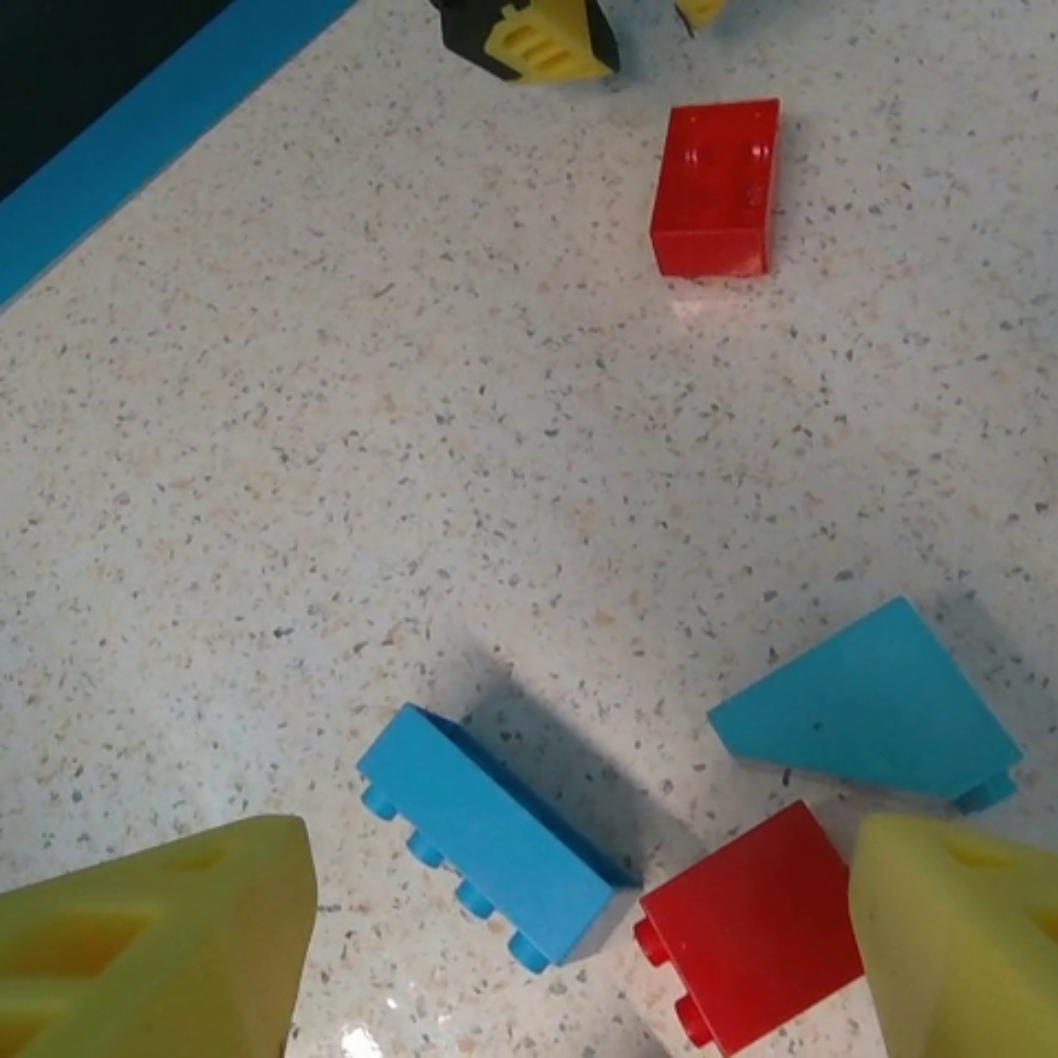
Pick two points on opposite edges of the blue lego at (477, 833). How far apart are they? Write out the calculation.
Real span ~ 6.6 cm
Edge pixels: (374, 743), (601, 942)
Apparent span = sqrt((601 - 374)**2 + (942 - 743)**2) = 302 px
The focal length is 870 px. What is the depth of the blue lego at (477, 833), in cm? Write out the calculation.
Depth = focal length * real span / apparent span = 870 * 6.6 / 302 = 19.0 cm
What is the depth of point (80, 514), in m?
0.29
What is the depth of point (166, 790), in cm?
24.2
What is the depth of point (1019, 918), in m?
0.07
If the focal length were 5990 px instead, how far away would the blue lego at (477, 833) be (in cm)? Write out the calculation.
Depth = focal length * real span / apparent span = 5990 * 6.6 / 302 = 130.9 cm
